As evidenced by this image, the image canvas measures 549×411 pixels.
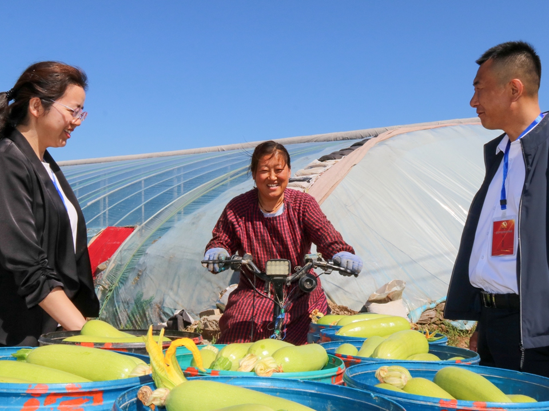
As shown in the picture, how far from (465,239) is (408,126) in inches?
389

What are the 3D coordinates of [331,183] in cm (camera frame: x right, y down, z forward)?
(87, -33, 831)

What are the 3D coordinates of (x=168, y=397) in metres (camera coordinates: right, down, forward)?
(-0.21, 0.39, 1.11)

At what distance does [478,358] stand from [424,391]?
0.51 metres

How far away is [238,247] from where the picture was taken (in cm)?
361

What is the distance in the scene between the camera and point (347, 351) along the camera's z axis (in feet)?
6.08

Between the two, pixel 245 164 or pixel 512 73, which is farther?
pixel 245 164

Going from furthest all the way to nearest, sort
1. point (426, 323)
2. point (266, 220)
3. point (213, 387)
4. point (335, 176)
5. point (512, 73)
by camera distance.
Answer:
1. point (335, 176)
2. point (426, 323)
3. point (266, 220)
4. point (512, 73)
5. point (213, 387)

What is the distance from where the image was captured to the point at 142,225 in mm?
9098

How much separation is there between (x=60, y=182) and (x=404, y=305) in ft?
18.0

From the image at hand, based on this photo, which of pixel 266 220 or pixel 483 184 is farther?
pixel 266 220

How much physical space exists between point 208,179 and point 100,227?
207cm

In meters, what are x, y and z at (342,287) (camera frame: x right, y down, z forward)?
(0.89, 1.07, 7.17)

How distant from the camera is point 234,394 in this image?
1.08m

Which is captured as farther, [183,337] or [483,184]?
[483,184]

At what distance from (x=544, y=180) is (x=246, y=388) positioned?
1628 millimetres

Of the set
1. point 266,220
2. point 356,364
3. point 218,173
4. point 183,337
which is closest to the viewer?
point 356,364

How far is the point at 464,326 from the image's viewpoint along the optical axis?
7.25 m

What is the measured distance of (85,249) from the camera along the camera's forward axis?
2578 mm

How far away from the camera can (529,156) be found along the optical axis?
7.45 ft

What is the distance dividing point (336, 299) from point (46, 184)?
17.0 ft

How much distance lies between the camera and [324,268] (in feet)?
10.3

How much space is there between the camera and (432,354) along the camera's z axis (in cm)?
181
